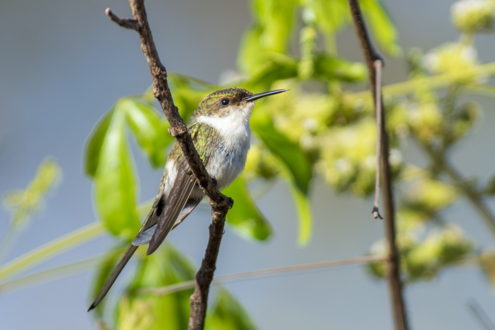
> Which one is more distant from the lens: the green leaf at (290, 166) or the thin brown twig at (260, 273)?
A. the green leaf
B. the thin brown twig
A.
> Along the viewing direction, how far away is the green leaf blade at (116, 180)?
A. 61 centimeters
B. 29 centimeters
B.
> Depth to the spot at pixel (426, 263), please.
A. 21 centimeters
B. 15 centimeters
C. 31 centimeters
C.
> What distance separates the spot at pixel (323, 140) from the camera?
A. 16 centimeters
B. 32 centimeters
B.
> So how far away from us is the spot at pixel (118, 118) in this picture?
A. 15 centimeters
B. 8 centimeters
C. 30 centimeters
C.
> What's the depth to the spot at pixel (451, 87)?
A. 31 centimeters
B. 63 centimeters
A.
